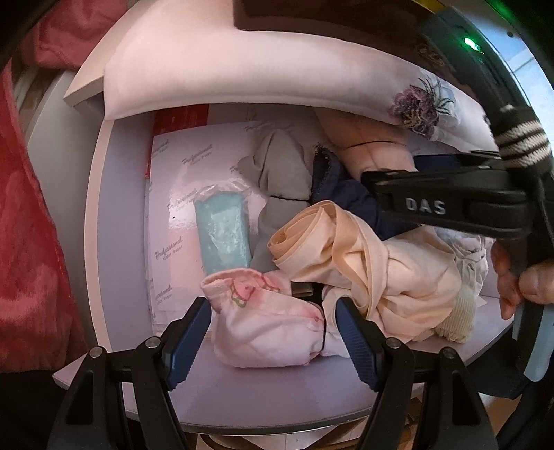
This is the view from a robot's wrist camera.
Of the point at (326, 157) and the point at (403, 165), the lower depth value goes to the point at (403, 165).
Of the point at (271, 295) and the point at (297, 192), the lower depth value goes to the point at (271, 295).
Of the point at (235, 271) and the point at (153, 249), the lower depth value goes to the point at (235, 271).
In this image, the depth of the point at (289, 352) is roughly 17 centimeters.
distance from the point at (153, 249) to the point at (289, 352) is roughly 21 centimeters
